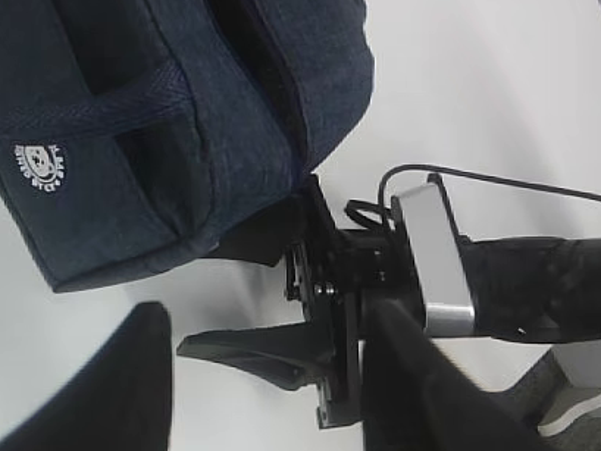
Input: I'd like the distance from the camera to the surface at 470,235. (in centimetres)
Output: 62.6 cm
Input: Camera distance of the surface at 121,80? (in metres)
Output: 0.279 m
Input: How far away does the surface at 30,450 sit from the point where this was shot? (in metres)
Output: 0.077 m
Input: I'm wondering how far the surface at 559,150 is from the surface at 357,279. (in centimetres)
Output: 44.7 cm
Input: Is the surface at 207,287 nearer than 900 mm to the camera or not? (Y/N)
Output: Y
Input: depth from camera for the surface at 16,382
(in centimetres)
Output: 38.3 cm
